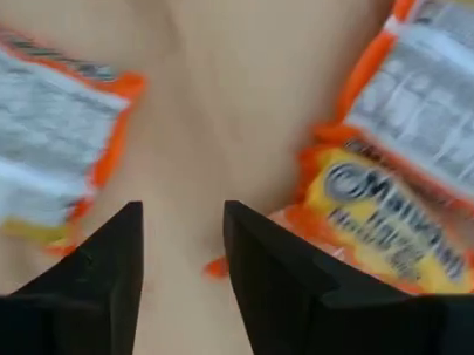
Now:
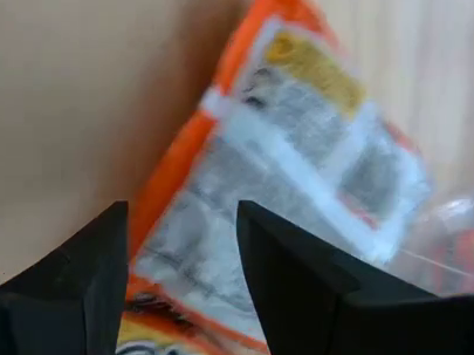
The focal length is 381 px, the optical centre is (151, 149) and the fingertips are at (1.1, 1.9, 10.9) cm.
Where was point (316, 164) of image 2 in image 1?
out of view
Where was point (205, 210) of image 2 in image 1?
[392, 83]
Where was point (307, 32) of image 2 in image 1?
out of view
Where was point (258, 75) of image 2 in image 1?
[425, 5]
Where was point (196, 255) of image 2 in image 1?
[386, 110]
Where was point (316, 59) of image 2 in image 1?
out of view
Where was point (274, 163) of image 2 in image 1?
[441, 54]
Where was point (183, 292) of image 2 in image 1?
[377, 132]
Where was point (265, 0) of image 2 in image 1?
out of view
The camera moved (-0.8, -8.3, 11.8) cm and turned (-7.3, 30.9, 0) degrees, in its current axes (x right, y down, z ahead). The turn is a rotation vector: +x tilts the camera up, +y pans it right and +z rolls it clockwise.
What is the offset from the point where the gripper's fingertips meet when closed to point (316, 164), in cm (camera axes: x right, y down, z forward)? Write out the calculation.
In image 1: out of view, so can't triangulate
Estimated depth ≈ 12.9 cm
Right of the camera = (x − centre x) × depth / focal length = (316 − 151) × 12.9 / 381 = 5.6 cm
Down from the camera = (y − centre y) × depth / focal length = (164 − 149) × 12.9 / 381 = 0.5 cm
From the fingertips = (right, down, depth) − fingertips = (5.6, 0.5, 12.9) − (1.1, 1.9, 10.9) = (4.5, -1.4, 2.0) cm
Between the fingers? no
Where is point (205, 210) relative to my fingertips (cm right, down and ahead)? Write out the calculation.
In image 1: (392, 83)
Lens distortion: small
Corrected for the turn = (392, 83) rotated by (7.3, -30.9, 0) degrees = (163, 45)
Shift in y = 45 − 210 = -165 px
Pixels from centre = 45 − 149 = -104 px
Depth = (focal length × move down − pixels from centre × move ahead) / shift = (381 × (-8.3) − (-104) × 11.8) / (-165) = (-3162.3 − (-1227.2)) / (-165) = -1935.1 / (-165) = 11.7 cm
Right of the camera = (x − centre x) × depth / focal length = (205 − 151) × 11.7 / 381 = 1.7 cm
Down from the camera = (y − centre y) × depth / focal length = (210 − 149) × 11.7 / 381 = 1.9 cm
From the fingertips = (right, down, depth) − fingertips = (1.7, 1.9, 11.7) − (1.1, 1.9, 10.9) = (0.6, 0.0, 0.8) cm
Between the fingers? maybe
